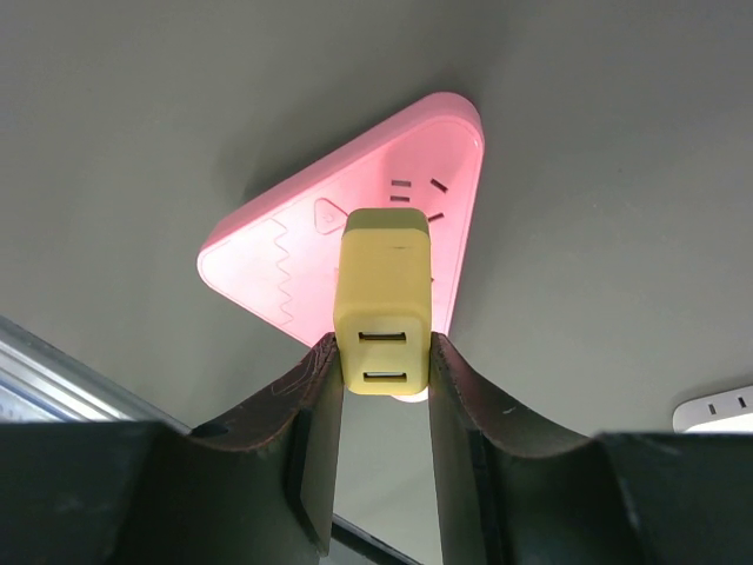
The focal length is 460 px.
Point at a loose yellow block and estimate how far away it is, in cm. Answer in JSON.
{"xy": [382, 300], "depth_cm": 12.2}
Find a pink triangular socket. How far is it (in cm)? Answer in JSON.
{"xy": [294, 247], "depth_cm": 19.0}
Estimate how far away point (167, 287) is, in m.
0.30
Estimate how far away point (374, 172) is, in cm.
17.0
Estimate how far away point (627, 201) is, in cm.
18.7
